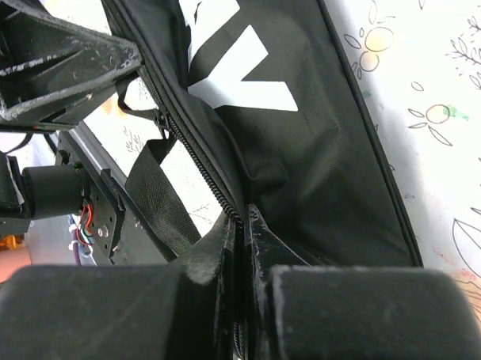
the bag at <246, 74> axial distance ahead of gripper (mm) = 83
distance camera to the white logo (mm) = 192
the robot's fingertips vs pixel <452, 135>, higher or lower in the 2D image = lower
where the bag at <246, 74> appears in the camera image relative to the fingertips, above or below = above
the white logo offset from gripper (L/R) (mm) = 19 left
